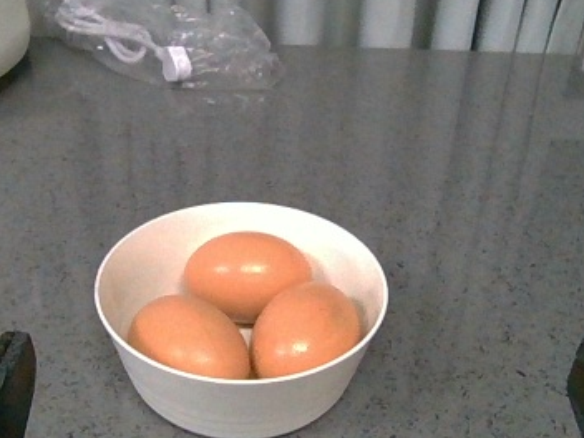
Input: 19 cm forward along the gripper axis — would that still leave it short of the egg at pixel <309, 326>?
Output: No
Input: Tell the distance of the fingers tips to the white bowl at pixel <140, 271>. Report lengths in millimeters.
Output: My estimate: 201 mm.
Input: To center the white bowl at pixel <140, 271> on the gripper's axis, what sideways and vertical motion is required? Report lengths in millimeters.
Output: Move the gripper 52 mm to the left and 102 mm down.
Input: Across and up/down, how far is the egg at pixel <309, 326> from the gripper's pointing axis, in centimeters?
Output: To center the egg at pixel <309, 326> on the tool axis, the gripper moves 1.9 cm to the right and 9.5 cm down.
